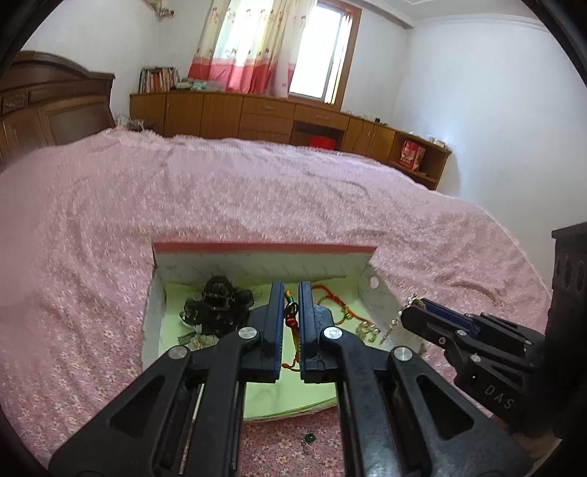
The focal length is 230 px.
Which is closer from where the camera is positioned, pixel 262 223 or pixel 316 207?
pixel 262 223

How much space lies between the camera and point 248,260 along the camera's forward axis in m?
0.243

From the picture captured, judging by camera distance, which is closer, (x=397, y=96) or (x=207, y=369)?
(x=207, y=369)

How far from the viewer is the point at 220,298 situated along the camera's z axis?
8.30 inches

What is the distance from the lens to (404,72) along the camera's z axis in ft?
7.095

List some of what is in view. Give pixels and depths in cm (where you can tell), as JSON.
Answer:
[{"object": "green floor", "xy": [263, 400], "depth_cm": 16.7}, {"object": "small green bead", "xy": [309, 438]}, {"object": "red cord bracelet", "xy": [332, 298]}, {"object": "red multicoloured string bracelet", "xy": [291, 323]}, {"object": "pink bedspread", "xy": [256, 190], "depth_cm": 49.5}]

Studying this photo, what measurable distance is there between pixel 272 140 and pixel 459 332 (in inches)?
87.62

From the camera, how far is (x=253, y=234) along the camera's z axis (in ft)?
1.217

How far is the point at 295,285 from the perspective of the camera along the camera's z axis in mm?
281

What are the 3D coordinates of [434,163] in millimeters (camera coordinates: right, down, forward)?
(1457, -714, 1855)

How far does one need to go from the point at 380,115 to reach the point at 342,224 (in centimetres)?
280.9

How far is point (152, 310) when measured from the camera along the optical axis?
186 mm

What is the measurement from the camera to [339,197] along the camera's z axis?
0.540 metres

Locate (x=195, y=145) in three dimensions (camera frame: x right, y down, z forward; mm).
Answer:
(-447, -418, 938)

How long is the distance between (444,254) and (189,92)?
86.60 inches

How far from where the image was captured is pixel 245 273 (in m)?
0.253

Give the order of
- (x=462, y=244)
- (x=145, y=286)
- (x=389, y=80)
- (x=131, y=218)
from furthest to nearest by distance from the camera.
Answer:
(x=389, y=80) > (x=462, y=244) > (x=131, y=218) > (x=145, y=286)

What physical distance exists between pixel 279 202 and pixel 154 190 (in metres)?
0.276
